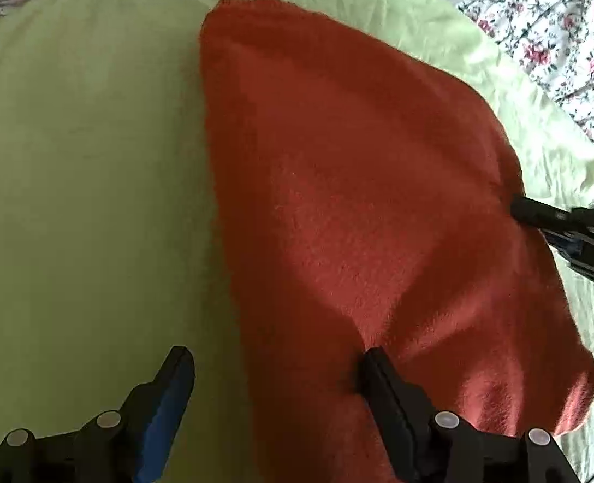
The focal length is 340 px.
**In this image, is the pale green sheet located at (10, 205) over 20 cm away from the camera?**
Nope

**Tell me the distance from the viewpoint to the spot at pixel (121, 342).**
12.4 cm

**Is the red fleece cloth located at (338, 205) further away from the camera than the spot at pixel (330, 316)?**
Yep

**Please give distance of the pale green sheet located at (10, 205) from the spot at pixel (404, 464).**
18.9 cm

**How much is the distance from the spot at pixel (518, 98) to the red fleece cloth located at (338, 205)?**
42.2 cm

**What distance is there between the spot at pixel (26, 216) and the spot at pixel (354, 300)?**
15.4 cm

